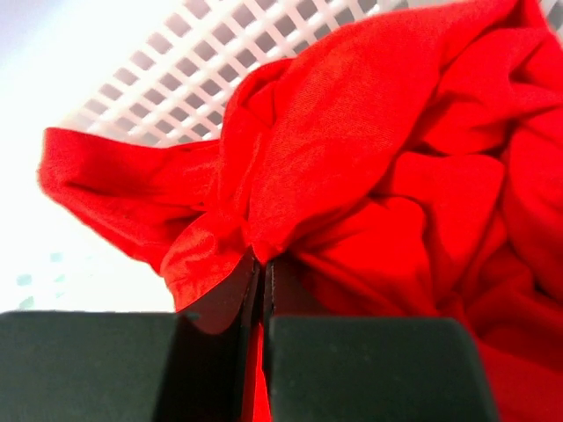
**What's the depth of pixel <236, 163> in this frame? A rough figure will do. Tell me briefly.**
0.14 meters.

**Pixel <387, 45>: more than 0.17 meters from the lens or not? Answer yes or no.**
No

**At what distance from the camera does pixel <544, 209> appear? A rough figure will do. Tell me briefly.**
Estimated at 0.11 meters.

**What's the camera depth reading for pixel <186, 42>? A rough figure will do. Tell me briefly.**
It's 0.13 meters away.

**Does the camera see pixel <365, 47> from a shorter distance than pixel <13, 60>? Answer yes or no.**
Yes

**What is the depth value of pixel <394, 296>? A rough figure will do. Tell me briefly.**
The camera is 0.11 meters from pixel <394, 296>.

**How far is it from pixel <186, 42> over to pixel <236, 163>? A rough figure will do. Tell me briefly.**
approx 0.05 meters

